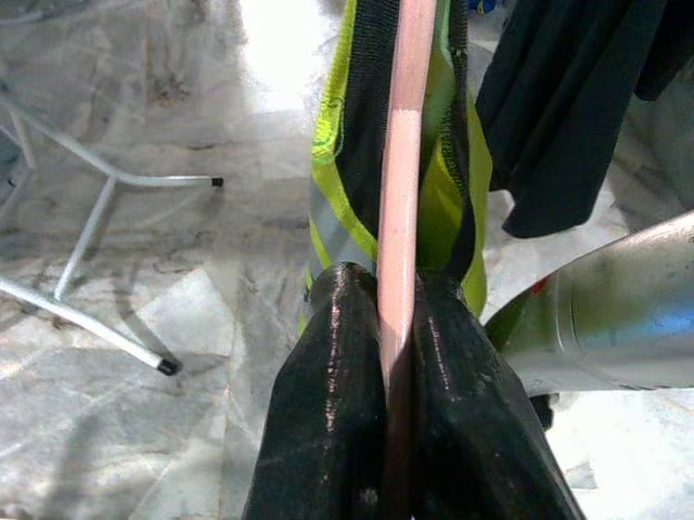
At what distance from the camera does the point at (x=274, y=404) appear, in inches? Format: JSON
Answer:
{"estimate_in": 2.4}
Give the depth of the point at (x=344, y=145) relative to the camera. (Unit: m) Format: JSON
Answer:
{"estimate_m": 0.105}
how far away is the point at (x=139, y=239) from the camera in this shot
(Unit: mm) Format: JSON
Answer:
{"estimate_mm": 1047}
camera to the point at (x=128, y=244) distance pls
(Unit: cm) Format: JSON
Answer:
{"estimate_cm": 104.4}
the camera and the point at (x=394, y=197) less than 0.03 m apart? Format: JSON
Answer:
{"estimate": false}
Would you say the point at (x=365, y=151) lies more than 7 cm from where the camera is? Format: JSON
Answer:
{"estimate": true}
